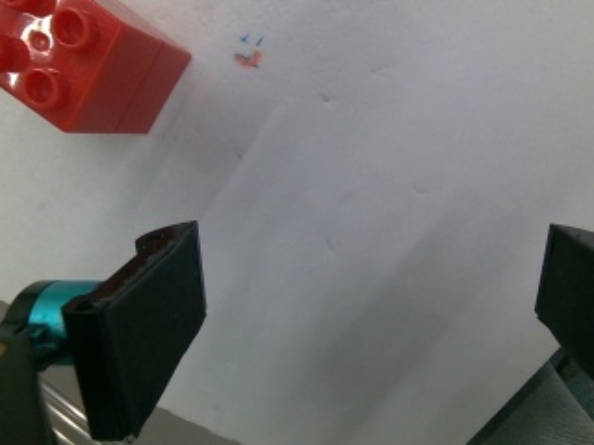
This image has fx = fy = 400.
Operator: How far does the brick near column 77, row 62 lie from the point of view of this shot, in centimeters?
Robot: 9.9 centimeters.
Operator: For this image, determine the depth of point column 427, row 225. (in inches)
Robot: 5.0 inches.
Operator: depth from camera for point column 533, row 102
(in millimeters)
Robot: 115 millimeters.
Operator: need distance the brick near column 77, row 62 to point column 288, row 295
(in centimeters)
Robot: 8.9 centimeters.
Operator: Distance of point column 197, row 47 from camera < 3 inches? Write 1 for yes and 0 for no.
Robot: 0
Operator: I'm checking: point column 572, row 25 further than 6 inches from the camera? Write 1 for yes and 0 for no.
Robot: 0
